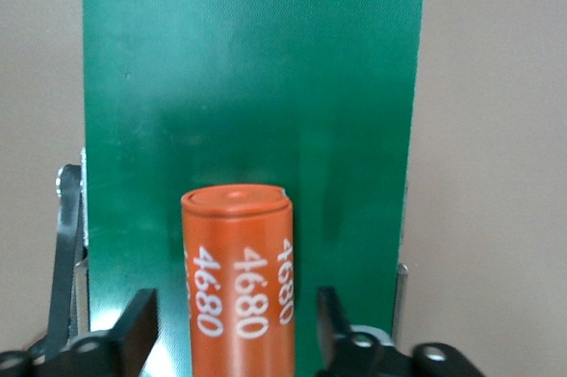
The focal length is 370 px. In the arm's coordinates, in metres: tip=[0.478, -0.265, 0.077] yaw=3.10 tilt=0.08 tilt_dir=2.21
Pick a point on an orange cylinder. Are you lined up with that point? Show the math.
Orange cylinder: at (237, 285)
Where the gripper would land: (238, 303)
Gap right in the picture ≈ 0.001 m
Gap up in the picture ≈ 0.021 m
Picture right, in the arm's axes = (cos(yaw), sin(yaw)) = (cos(3.10), sin(3.10)) = (-0.999, 0.042)
Picture up, in the arm's axes = (-sin(yaw), cos(yaw)) = (-0.042, -0.999)
Move = gap right × picture right + gap up × picture up = 0.001 × (-0.999, 0.042) + 0.021 × (-0.042, -0.999) = (-0.002, -0.021) m
Target = tip + move = (0.478, -0.265) + (-0.002, -0.021) = (0.476, -0.286) m
Length of the move = √((-0.002)² + (-0.021)²) = 0.021 m
Lined up (within 0.02 m)? 0.021 ≥ 0.02, so no
